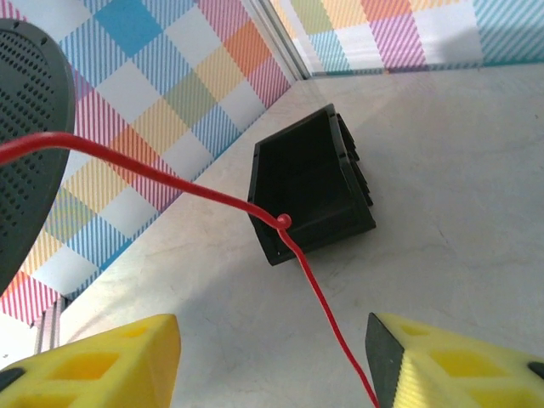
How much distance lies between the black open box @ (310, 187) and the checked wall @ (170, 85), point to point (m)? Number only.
0.409
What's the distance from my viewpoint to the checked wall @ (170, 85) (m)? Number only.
0.687
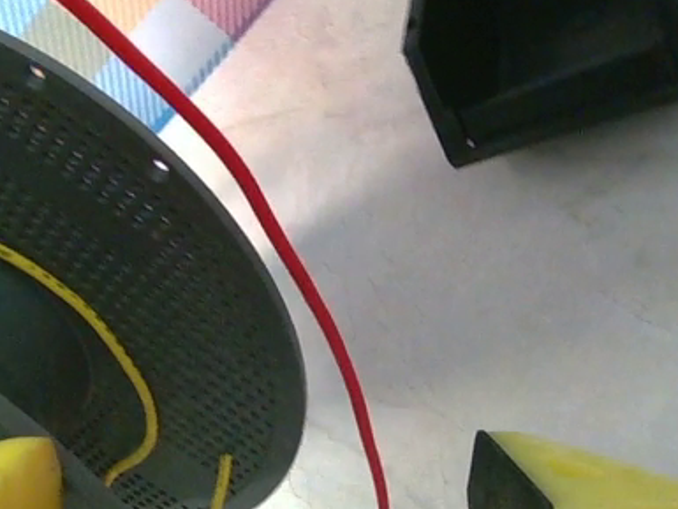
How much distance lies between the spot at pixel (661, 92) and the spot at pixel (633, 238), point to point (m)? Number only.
0.063
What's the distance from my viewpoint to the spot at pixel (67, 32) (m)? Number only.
0.678
